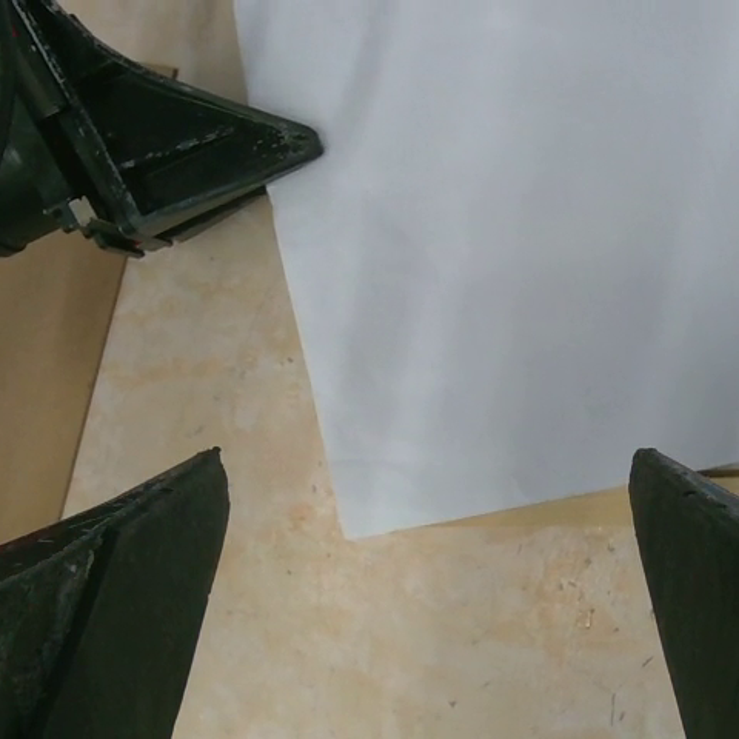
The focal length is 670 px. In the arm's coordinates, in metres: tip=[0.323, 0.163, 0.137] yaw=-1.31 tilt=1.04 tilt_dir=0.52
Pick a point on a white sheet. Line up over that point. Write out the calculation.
White sheet: at (688, 227)
Where the gripper would land: (557, 459)
Error right in the image ≈ 0.052 m
Error up in the image ≈ 0.086 m
Image right, in the arm's axes = (cos(yaw), sin(yaw)) = (cos(-1.31), sin(-1.31)) = (0.258, -0.966)
Image up, in the arm's axes = (-sin(yaw), cos(yaw)) = (0.966, 0.258)
Move = error right × image right + error up × image up = 0.052 × (0.258, -0.966) + 0.086 × (0.966, 0.258) = (0.096, -0.028) m
Target = tip + move = (0.323, 0.163) + (0.096, -0.028) = (0.419, 0.135) m
Distance to move = √(0.096² + (-0.028)²) = 0.100 m
Lined up already (within 0.02 m)? 0.100 ≥ 0.02, so no
